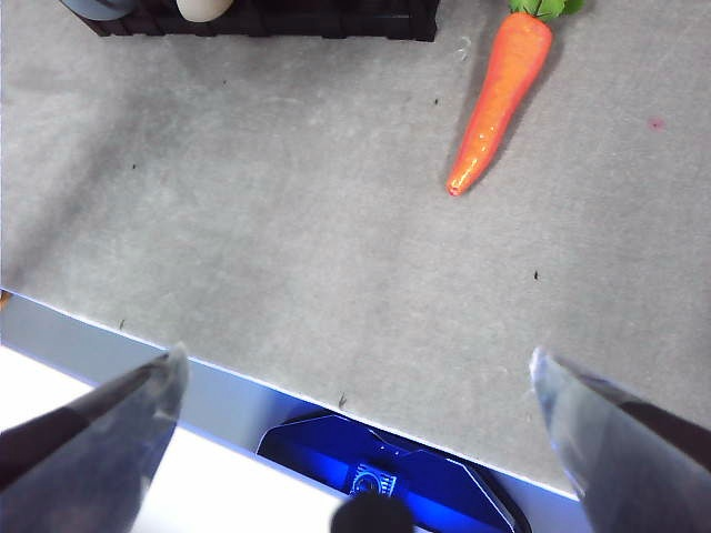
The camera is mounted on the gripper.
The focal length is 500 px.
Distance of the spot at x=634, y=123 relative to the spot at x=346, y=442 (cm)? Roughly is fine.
83 cm

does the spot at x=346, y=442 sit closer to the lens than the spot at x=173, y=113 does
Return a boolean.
false

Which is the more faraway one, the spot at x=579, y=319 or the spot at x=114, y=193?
the spot at x=114, y=193

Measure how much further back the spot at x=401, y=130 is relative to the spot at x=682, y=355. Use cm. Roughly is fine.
11 cm

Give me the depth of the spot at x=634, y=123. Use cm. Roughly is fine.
35 cm

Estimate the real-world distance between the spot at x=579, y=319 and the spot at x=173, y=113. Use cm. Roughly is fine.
42 cm

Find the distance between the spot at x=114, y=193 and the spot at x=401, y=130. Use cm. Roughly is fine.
29 cm

